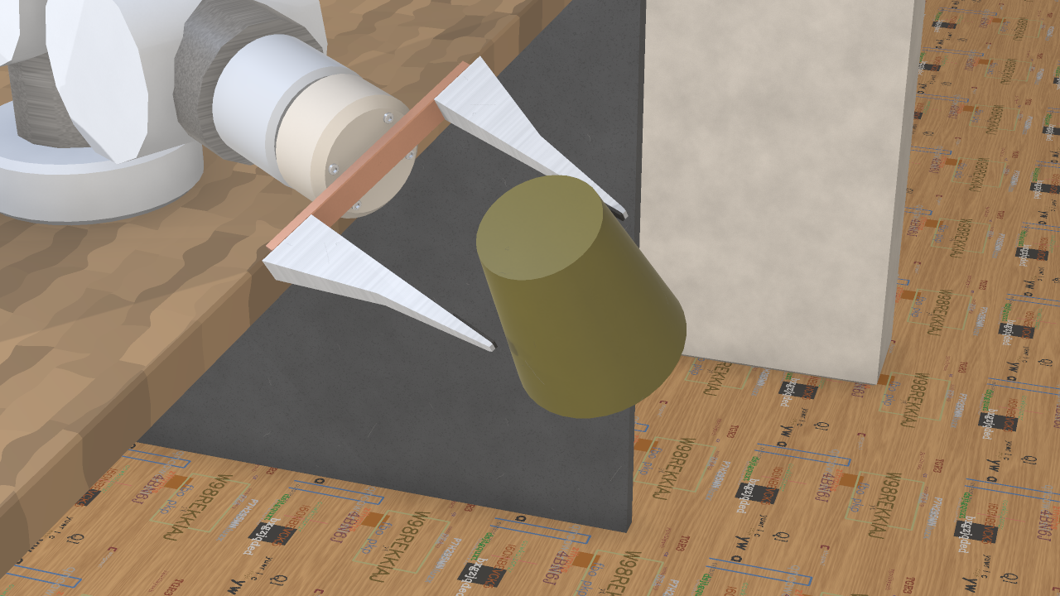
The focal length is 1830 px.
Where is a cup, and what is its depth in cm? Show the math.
Position in the image: (577, 300)
Edge pixels: (544, 176), (623, 409)
Span in the image = √((623 − 544)² + (409 − 176)²) = 246 px
Real span ≈ 9.9 cm
Depth = focal length × real span ÷ span in the image = 1830 × 9.9 ÷ 246 = 73.6 cm
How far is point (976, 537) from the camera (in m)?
1.798
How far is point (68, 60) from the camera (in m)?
0.902
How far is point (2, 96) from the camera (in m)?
1.140
